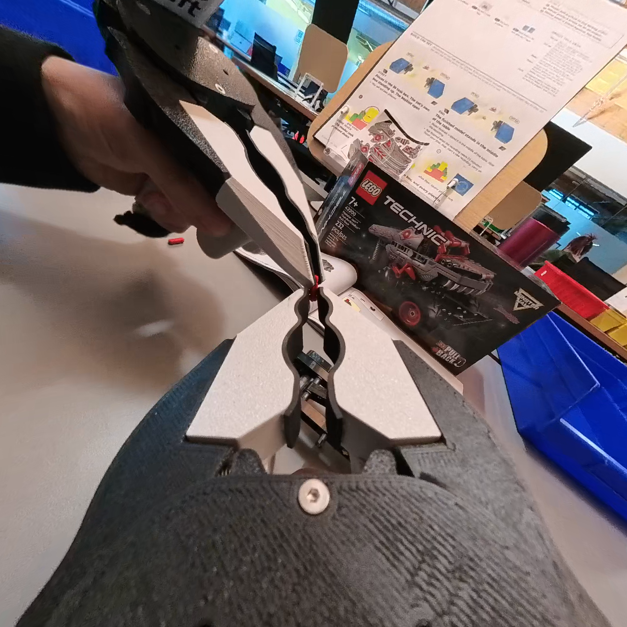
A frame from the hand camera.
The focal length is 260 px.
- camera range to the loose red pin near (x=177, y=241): 10 in.
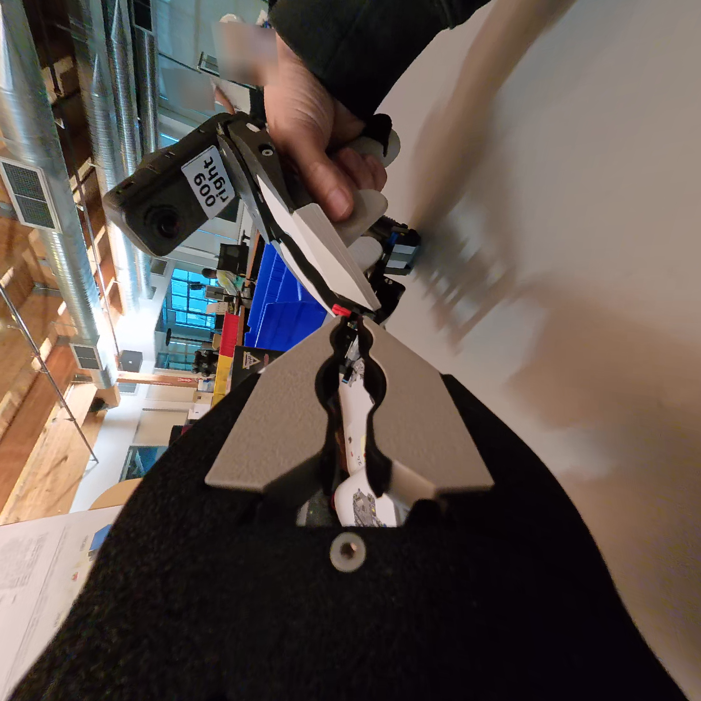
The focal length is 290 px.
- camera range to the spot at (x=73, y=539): 15 in.
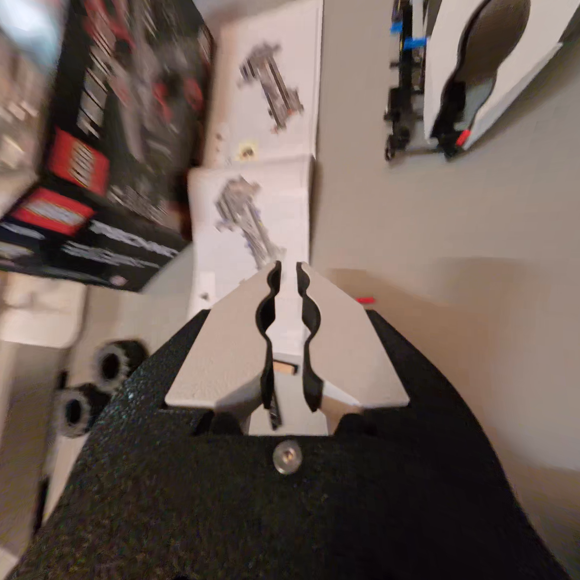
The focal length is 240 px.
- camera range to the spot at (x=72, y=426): 10 in.
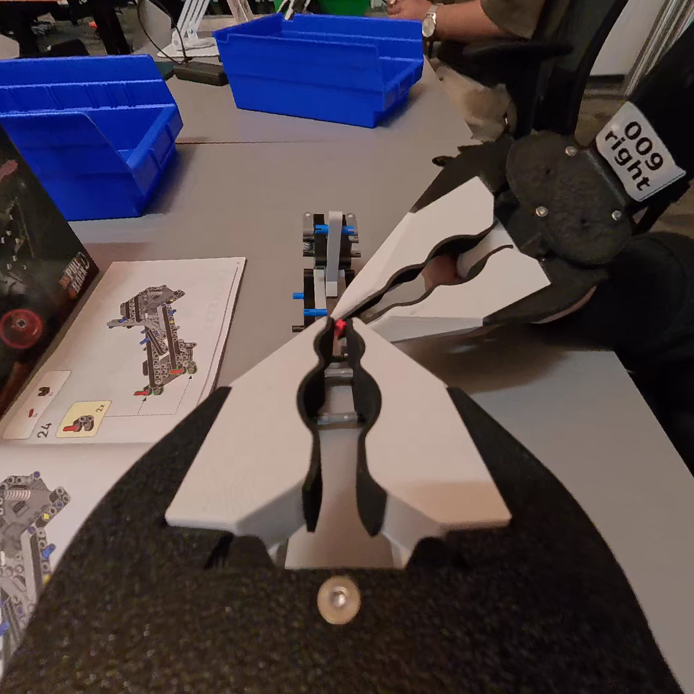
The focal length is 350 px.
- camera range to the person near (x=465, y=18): 33 in.
